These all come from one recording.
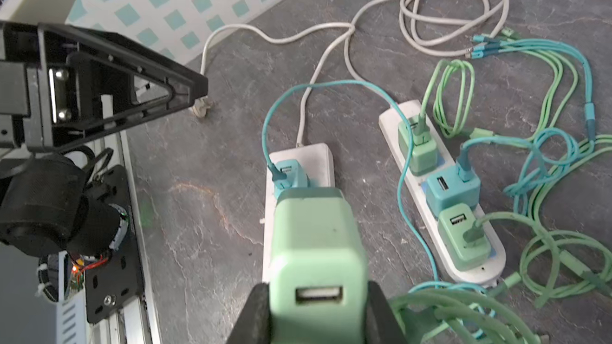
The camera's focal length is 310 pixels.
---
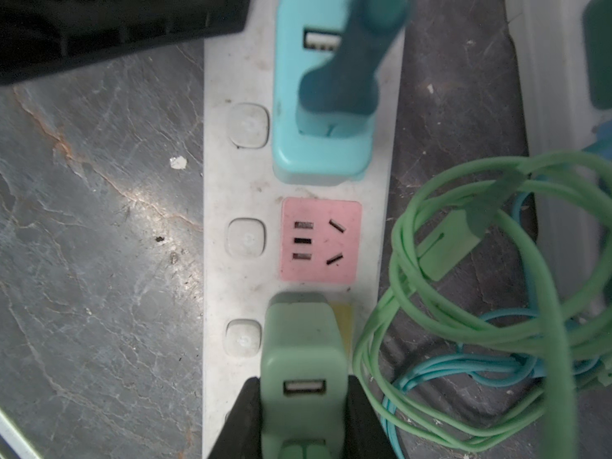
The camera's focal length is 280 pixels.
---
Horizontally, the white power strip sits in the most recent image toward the right.
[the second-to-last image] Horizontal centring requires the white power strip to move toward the left.
